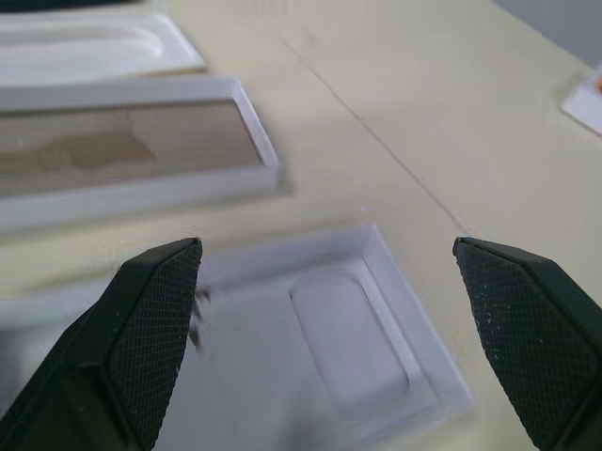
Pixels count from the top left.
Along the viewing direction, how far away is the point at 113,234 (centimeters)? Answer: 21 centimeters
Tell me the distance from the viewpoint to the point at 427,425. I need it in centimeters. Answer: 18 centimeters
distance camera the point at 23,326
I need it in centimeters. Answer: 17 centimeters
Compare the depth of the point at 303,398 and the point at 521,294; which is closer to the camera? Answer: the point at 521,294
